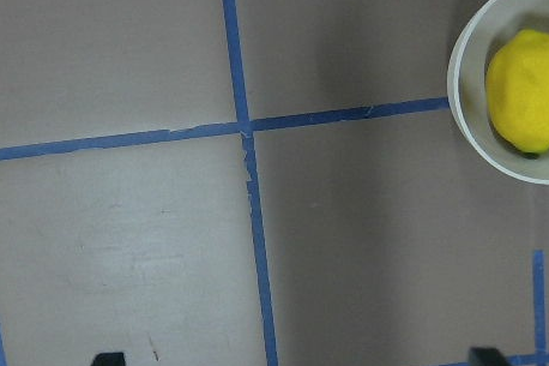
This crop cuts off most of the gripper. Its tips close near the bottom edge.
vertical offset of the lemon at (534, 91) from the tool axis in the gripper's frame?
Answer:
8.0 centimetres up
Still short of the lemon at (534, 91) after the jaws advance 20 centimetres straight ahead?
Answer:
yes
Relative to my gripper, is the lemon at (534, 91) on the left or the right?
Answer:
right
